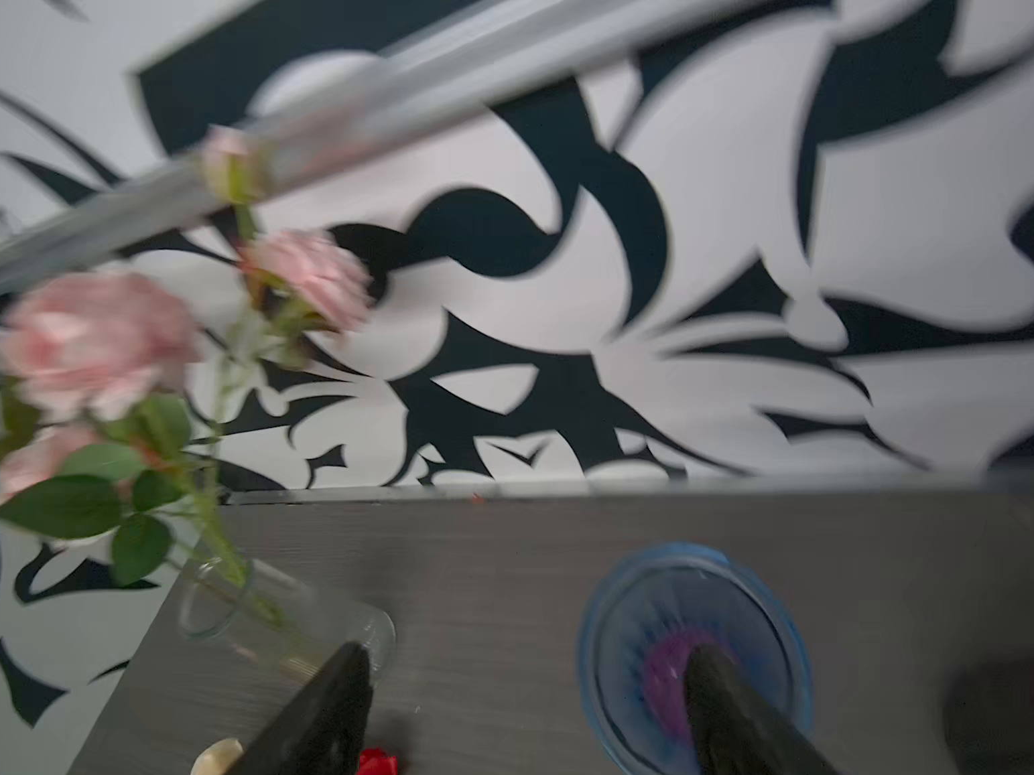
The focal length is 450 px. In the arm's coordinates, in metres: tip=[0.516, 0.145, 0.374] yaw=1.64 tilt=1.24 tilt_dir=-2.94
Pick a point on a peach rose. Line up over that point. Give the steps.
Peach rose: at (100, 339)
Going straight down, the gripper lands at: (645, 758)
Gap right in the image ~ -0.193 m
Gap up in the image ~ 0.137 m
Image right, in the arm's axes = (cos(yaw), sin(yaw)) = (cos(1.64), sin(1.64)) = (-0.069, 0.998)
Image up, in the arm's axes = (-sin(yaw), cos(yaw)) = (-0.998, -0.069)
Move = gap right * image right + gap up * image up = -0.193 * (-0.069, 0.998) + 0.137 * (-0.998, -0.069) = (-0.123, -0.202) m
New position = tip + move = (0.516, 0.145) + (-0.123, -0.202) = (0.393, -0.057) m
Distance to move = sqrt((-0.123)**2 + (-0.202)**2) = 0.237 m
Lined up to begin with (within 0.02 m)? 0.237 >= 0.02, so no
